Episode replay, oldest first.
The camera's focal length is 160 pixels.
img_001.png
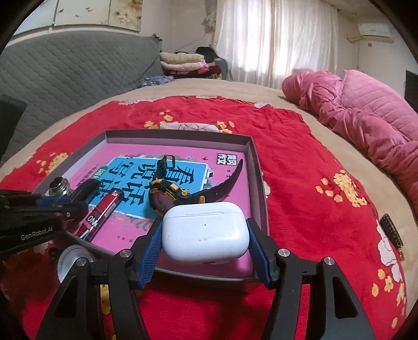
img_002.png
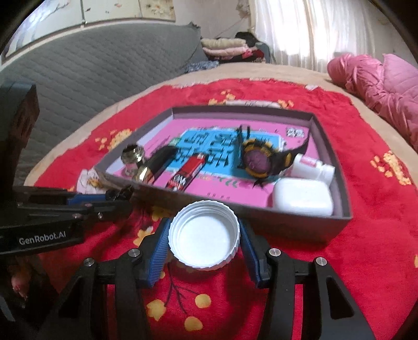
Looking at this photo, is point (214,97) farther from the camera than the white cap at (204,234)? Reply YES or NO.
YES
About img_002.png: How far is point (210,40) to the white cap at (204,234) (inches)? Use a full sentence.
Measured in 3D, the distance from point (210,40) to the white cap at (204,234) is 80.3 in.
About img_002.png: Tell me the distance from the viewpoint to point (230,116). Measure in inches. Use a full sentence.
The estimated depth of point (230,116) from the camera is 11.6 in.
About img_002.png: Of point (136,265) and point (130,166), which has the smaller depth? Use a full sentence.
Measured from the camera, the closer of point (136,265) and point (130,166) is point (136,265).
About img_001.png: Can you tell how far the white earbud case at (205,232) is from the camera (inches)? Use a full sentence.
Along the camera's viewing axis, the white earbud case at (205,232) is 3.7 in out.
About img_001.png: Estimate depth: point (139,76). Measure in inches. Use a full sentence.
The distance from the camera to point (139,76) comes out to 44.1 in.
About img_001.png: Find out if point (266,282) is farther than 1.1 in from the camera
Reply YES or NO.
YES
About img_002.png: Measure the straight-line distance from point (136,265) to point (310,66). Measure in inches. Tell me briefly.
The straight-line distance between point (136,265) and point (310,66) is 115.1 in.
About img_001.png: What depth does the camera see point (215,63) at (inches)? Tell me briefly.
In camera coordinates, point (215,63) has a depth of 80.5 in.
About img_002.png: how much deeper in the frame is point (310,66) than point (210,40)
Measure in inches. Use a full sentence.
The depth of point (310,66) minus the depth of point (210,40) comes out to 12.0 in.
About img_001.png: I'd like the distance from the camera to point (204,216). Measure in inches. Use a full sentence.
Relative to the camera, point (204,216) sits at a depth of 4.1 in.
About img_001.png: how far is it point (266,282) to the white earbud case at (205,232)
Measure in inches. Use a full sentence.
The direct distance between point (266,282) and the white earbud case at (205,232) works out to 1.8 in.
